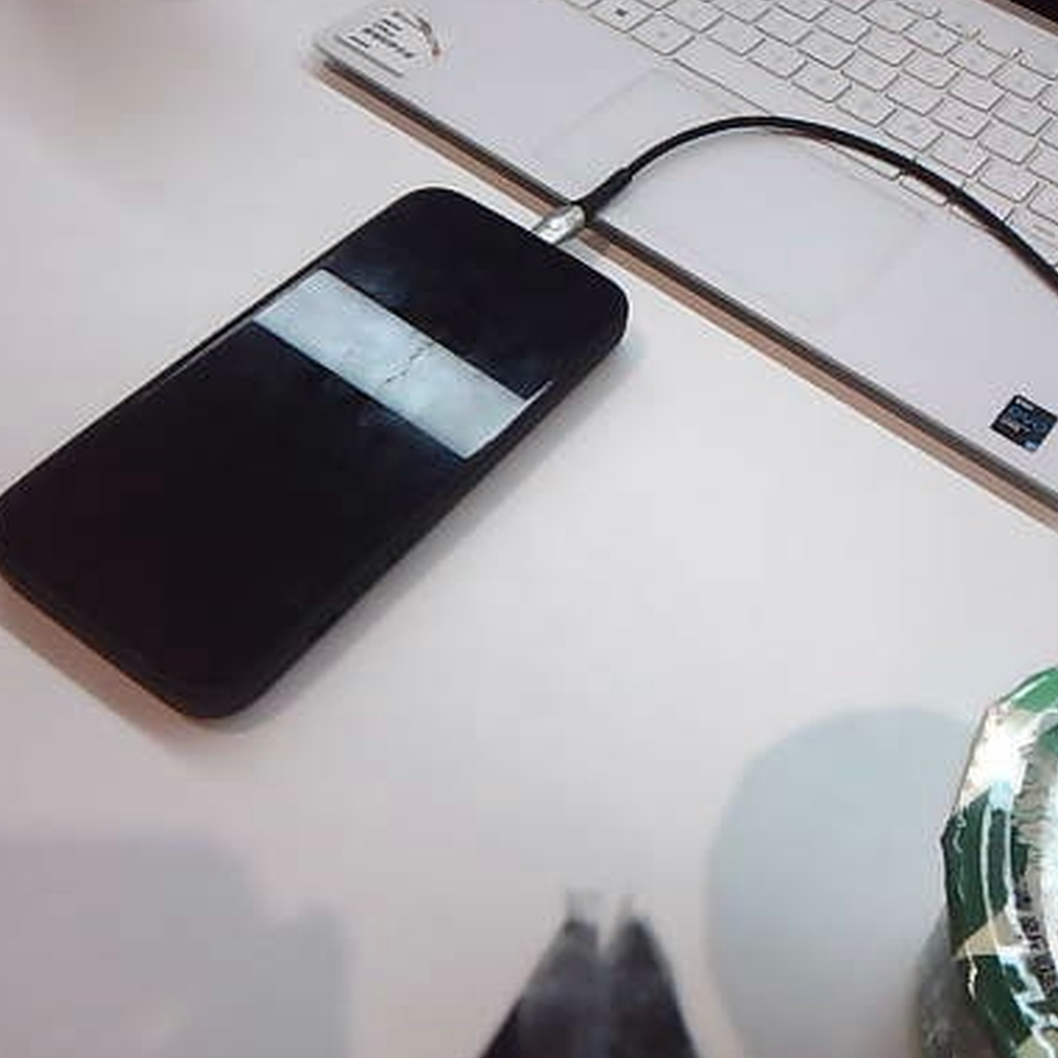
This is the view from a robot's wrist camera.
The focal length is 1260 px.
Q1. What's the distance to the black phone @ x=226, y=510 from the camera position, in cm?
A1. Its depth is about 30.5 cm.

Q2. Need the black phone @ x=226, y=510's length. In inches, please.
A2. Approximately 6.4 in.

